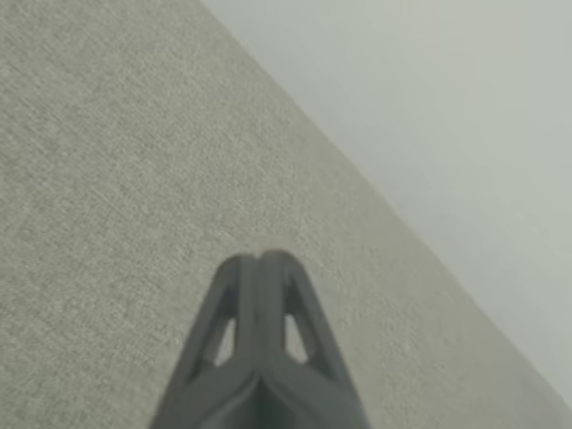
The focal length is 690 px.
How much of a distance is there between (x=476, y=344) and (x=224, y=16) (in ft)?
1.139

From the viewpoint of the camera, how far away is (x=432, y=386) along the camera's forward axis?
14.50 inches

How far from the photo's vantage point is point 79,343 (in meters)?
0.205

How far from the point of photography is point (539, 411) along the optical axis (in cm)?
48.2

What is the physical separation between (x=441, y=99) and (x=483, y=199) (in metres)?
0.122

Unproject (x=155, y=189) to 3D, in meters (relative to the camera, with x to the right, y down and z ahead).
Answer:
(-0.051, -0.010, 0.268)

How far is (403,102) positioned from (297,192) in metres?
0.305

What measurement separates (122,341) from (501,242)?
57.2 centimetres

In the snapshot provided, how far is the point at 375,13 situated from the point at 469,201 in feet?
0.724

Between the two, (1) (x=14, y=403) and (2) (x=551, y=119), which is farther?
(2) (x=551, y=119)

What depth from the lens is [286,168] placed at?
365 millimetres

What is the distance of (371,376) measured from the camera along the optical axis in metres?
0.320

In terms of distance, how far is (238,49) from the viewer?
404mm

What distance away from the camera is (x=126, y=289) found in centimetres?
22.9

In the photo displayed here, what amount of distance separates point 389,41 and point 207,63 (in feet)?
0.914

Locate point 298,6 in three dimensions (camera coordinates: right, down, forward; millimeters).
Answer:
(10, -178, 589)

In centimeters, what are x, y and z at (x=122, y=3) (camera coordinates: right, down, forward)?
(-7.8, -10.0, 32.6)

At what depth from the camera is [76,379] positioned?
0.198m

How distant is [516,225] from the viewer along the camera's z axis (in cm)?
70.6
